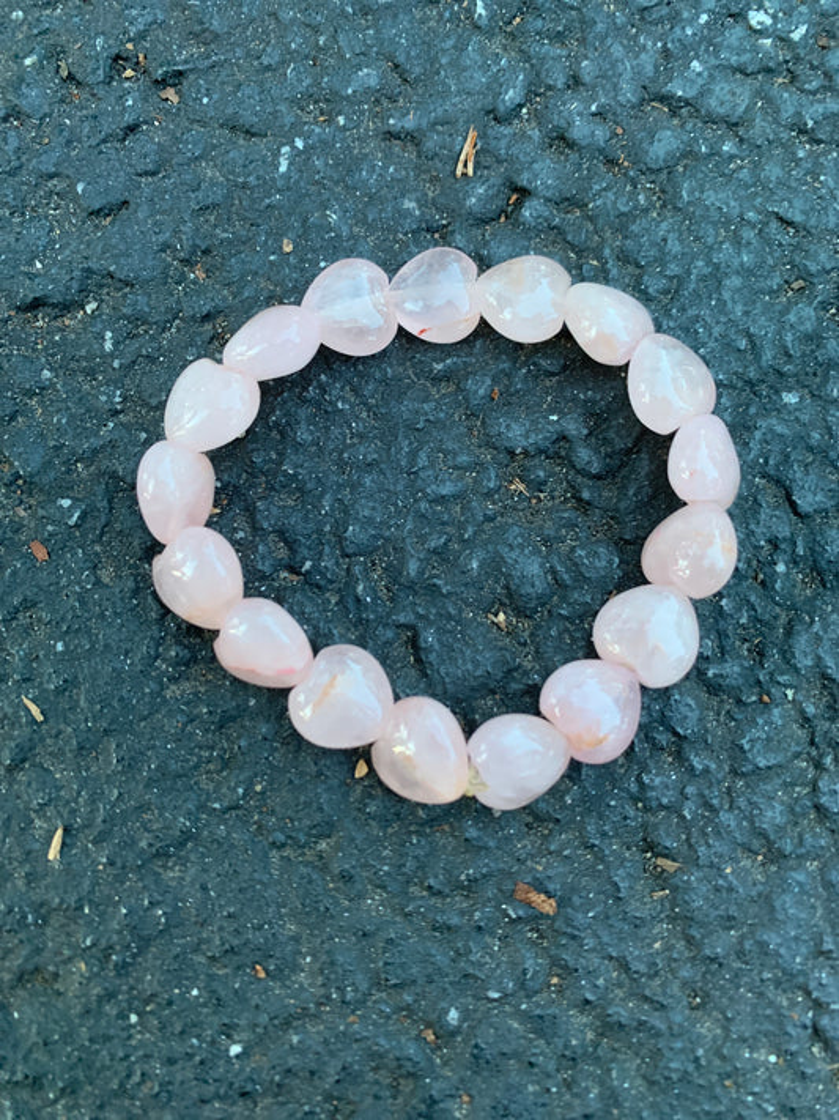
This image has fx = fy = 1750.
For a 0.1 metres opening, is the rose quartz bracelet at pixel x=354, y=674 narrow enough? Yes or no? yes
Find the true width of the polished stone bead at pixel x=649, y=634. 0.013 metres
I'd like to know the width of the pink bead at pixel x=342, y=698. 0.013 metres
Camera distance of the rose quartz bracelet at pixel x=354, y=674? 0.211 metres
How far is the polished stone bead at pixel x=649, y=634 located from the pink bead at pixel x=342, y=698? 0.038 metres
